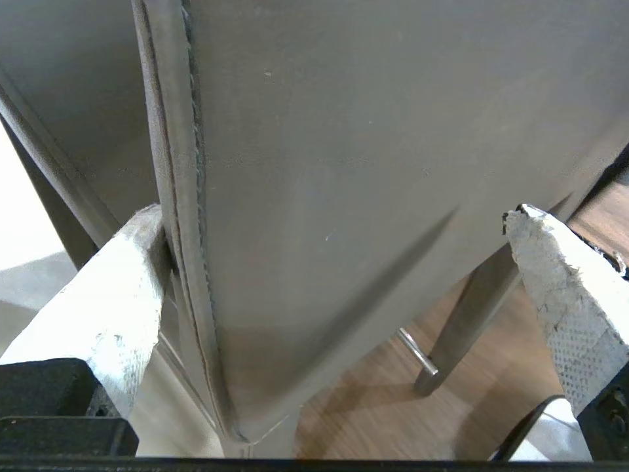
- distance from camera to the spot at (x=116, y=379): 89 mm
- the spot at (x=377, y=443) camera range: 695 mm
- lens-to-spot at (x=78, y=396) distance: 78 mm
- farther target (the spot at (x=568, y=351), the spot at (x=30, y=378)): the spot at (x=568, y=351)
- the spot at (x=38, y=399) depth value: 74 mm
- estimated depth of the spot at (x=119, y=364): 90 mm
